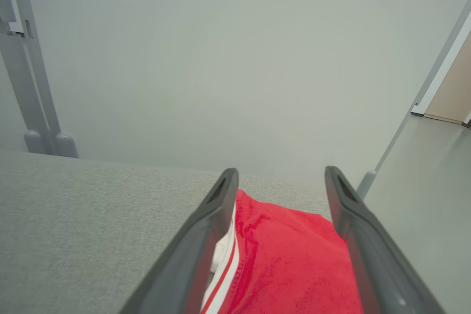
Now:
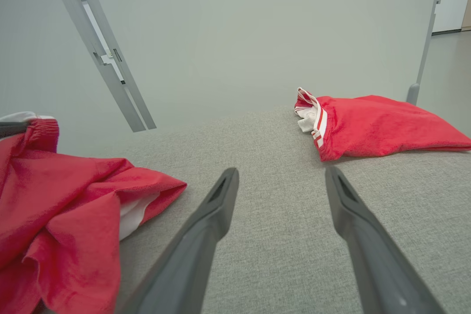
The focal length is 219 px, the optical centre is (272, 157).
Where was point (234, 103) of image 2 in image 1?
[171, 134]
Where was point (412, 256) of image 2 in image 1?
out of view
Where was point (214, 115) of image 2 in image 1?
[141, 139]
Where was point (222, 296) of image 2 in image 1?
out of view
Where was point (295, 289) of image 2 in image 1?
out of view
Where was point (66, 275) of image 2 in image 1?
out of view
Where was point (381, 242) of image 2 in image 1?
on the gripper
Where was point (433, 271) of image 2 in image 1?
out of view
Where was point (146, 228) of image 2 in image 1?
out of view
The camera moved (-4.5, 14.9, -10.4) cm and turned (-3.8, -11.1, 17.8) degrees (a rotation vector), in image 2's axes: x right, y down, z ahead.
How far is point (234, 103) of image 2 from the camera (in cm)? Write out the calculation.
In image 1: (171, 134)
Lens distortion: small
Without the rotation = (171, 134) rotated by (3.8, 11.1, -17.8) degrees = (214, 145)
Disparity in y = 145 − 103 = 42 px
Pixels from centre = 145 − 157 = -12 px
Depth = (focal length × move down − pixels from centre × move ahead) / disparity = (219 × 14.9 − (-12) × (-10.4)) / 42 = (3263.1 − 124.8) / 42 = 3138.3 / 42 = 74.7 cm
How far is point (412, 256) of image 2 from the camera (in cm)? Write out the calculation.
In image 1: out of view, so can't triangulate
Depth by eye ≈ 17.6 cm
